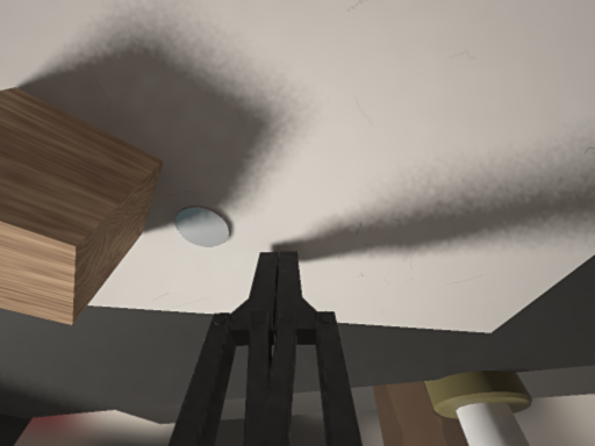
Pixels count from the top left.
> what's the real distance the cube located at [64, 207] to the coin located at [202, 225]
Answer in a sentence.
That's roughly 5.4cm.
> what's the real distance the spot at pixel [524, 202] to the spot at pixel [199, 153]
Answer in a sentence.
That's roughly 14.0cm.
> what's the real distance the spot at pixel [23, 124] to the spot at pixel [81, 369]
Answer in a sentence.
That's roughly 29.6cm.
> what's the real distance the spot at pixel [394, 411] to the spot at pixel [202, 156]
Answer in a sentence.
That's roughly 153.6cm.
> Quick one: depth of the spot at pixel [23, 124]? Tell me briefly.
Estimated at 7.2cm.
